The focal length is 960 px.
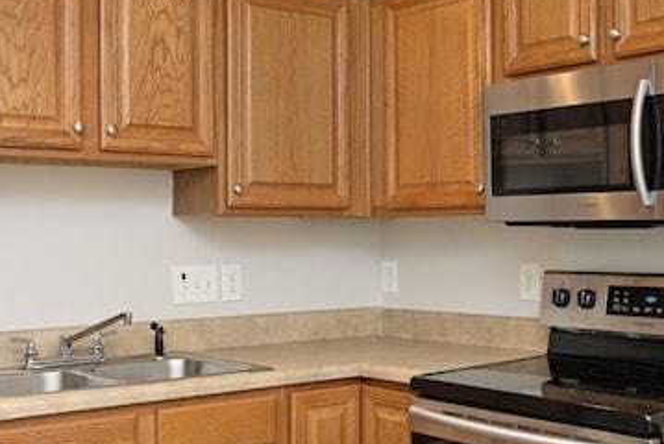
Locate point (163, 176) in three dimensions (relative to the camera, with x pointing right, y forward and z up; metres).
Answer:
(-0.55, 3.14, 0.15)

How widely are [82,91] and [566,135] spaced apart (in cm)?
132

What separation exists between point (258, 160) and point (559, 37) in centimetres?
98

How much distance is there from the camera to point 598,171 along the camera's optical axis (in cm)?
249

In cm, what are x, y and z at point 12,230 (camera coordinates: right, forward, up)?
(-94, 283, -2)

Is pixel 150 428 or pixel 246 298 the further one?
pixel 246 298

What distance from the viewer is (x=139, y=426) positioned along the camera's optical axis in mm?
2428

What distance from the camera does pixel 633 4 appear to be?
2.46 m

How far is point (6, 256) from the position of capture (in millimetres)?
2815

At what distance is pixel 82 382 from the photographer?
279cm

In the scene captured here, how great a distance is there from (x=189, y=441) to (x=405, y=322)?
1.24m

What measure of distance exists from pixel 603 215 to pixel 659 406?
0.55 m

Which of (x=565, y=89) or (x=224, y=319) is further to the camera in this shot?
(x=224, y=319)

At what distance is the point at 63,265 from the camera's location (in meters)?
2.93

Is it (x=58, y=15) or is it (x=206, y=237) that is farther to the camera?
(x=206, y=237)

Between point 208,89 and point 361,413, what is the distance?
1.07 metres

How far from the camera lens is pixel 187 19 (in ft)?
9.33

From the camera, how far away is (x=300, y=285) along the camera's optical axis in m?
3.47

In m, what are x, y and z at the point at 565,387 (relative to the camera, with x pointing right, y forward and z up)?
(0.58, 2.39, -0.41)

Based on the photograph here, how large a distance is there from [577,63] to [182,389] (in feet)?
4.49

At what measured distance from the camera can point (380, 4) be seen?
10.5 feet
